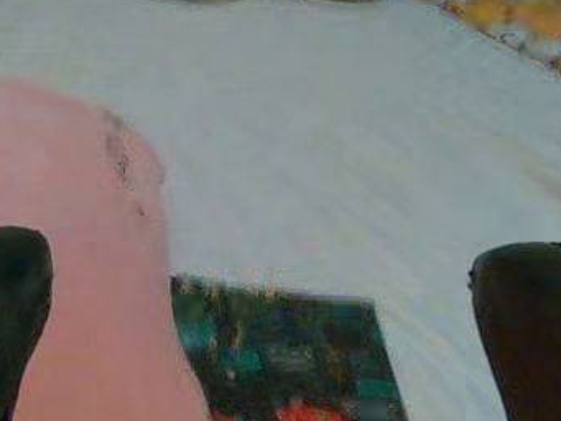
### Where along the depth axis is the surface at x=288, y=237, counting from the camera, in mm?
That's 497mm.

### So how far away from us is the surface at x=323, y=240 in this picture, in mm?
It's about 501mm away.

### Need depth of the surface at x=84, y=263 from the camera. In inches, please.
The camera is 9.3in from the surface at x=84, y=263.

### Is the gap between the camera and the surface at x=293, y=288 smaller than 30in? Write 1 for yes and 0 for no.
1

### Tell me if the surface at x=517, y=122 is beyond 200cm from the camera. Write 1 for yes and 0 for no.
0

